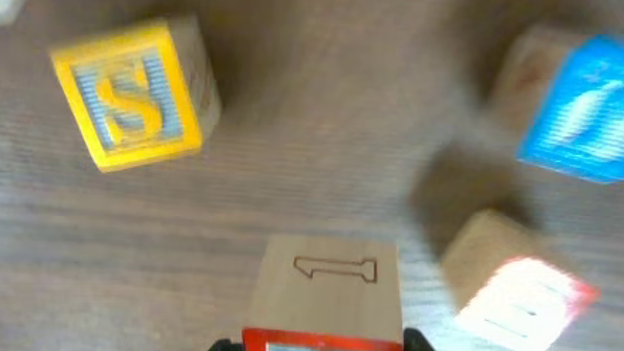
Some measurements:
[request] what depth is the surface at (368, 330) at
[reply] 7.9 centimetres
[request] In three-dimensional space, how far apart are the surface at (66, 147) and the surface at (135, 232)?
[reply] 3.7 centimetres
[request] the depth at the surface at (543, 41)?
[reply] 12.5 centimetres
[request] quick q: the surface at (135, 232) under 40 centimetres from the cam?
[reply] yes
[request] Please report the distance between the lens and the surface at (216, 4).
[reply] 13.5 centimetres
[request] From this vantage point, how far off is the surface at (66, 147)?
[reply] 15.1 centimetres
